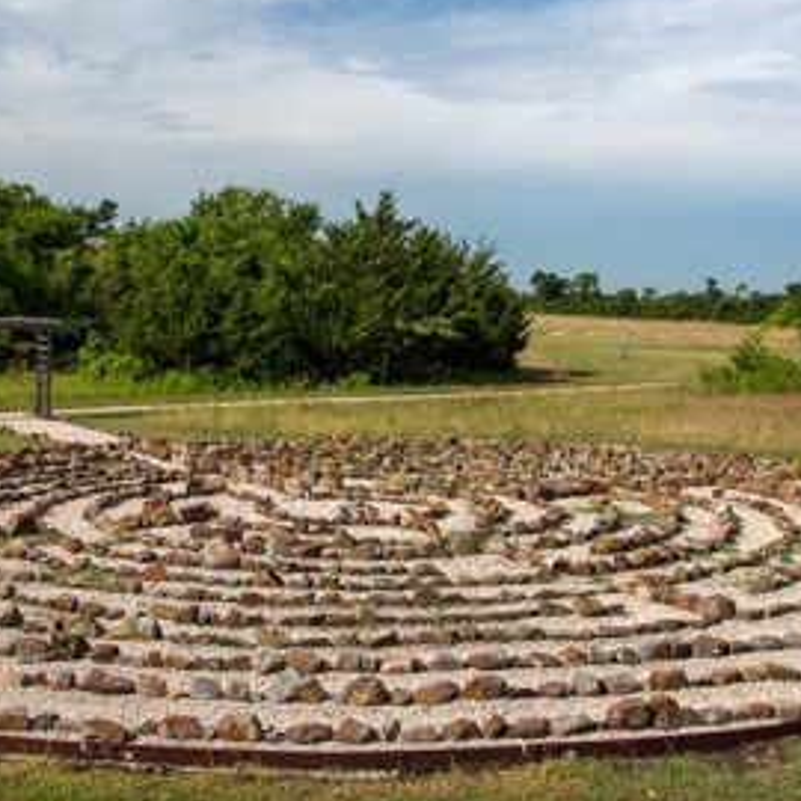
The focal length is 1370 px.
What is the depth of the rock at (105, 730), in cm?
803.1
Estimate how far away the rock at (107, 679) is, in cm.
916.4
